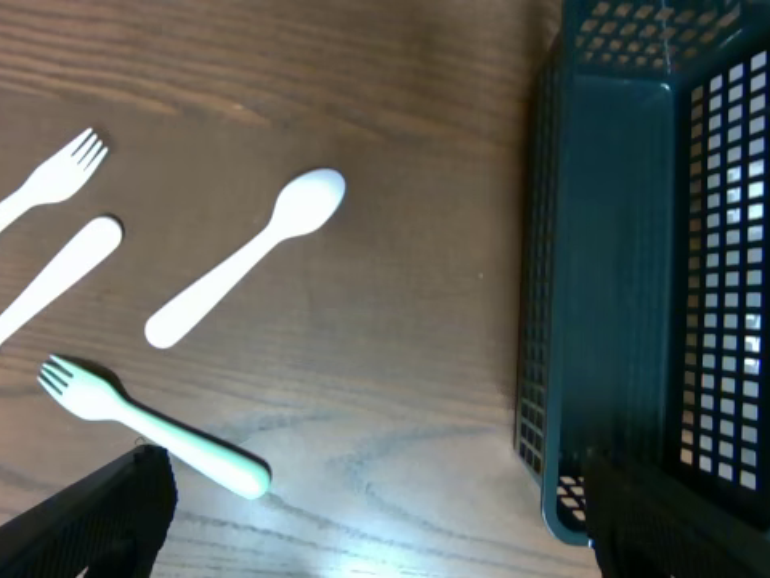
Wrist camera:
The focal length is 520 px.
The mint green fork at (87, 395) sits 284 millimeters from the gripper's fingertips.
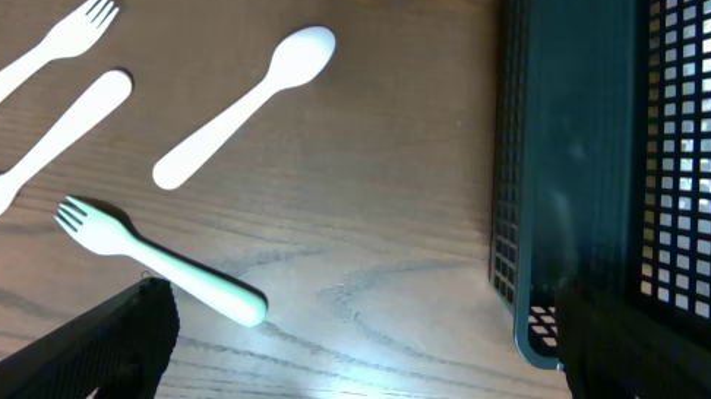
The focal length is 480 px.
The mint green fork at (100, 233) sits 284 millimeters from the gripper's fingertips.
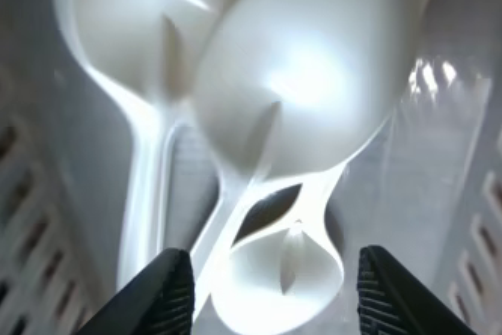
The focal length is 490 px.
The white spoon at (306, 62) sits 44 millimeters from the gripper's fingertips.
